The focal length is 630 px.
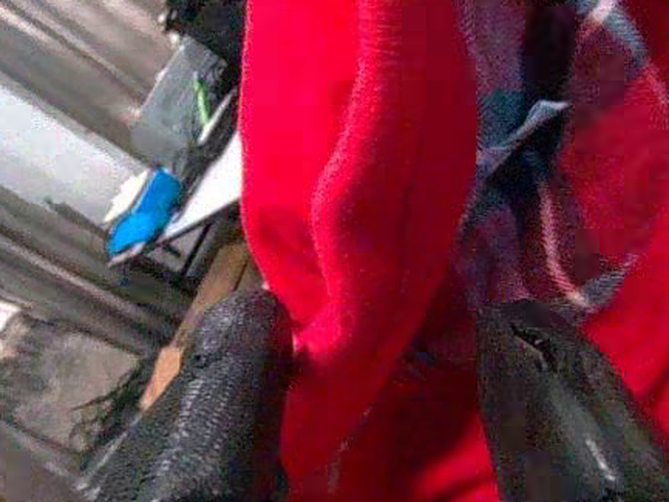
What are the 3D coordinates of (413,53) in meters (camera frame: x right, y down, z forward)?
(0.010, -0.025, 0.079)

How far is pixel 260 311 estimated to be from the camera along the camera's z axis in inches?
3.33

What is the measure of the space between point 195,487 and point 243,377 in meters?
0.016

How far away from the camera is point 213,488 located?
5.9 cm

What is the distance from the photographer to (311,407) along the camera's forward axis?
3.98 inches

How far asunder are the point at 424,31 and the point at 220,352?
0.047 m

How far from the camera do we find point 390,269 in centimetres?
9.1

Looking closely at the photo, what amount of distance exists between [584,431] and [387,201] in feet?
0.125

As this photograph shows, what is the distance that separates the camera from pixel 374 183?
8.4 cm

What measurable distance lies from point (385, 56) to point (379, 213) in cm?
2.1

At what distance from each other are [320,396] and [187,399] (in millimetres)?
35

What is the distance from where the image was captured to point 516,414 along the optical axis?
0.078m

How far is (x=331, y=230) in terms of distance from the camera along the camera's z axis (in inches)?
3.41

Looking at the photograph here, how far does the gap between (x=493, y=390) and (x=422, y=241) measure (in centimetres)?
2.3

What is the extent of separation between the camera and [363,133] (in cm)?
8.1

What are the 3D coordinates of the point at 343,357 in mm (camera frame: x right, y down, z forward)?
(1, 16, 95)

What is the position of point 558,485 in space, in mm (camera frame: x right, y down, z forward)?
(24, 26, 67)

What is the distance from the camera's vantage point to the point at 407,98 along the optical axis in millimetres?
80
